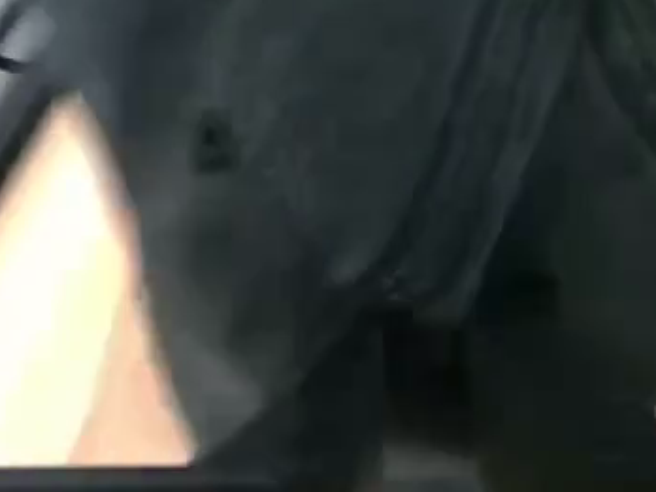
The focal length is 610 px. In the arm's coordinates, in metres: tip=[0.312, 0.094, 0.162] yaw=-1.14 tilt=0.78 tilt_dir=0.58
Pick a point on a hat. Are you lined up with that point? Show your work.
Hat: at (504, 161)
Going straight down, the gripper lands at: (413, 328)
Offset right in the picture ≈ 0.016 m
Offset up in the picture ≈ 0.021 m
Picture right, in the arm's axes = (cos(yaw), sin(yaw)) = (cos(-1.14), sin(-1.14)) = (0.418, -0.909)
Picture up, in the arm's axes = (-sin(yaw), cos(yaw)) = (0.909, 0.418)
Move = offset right × picture right + offset up × picture up = 0.016 × (0.418, -0.909) + 0.021 × (0.909, 0.418) = (0.026, -0.006) m
New position = tip + move = (0.312, 0.094) + (0.026, -0.006) = (0.338, 0.088) m
Distance to move = √(0.026² + (-0.006)²) = 0.027 m
Lined up (within 0.02 m)? 0.027 ≥ 0.02, so no
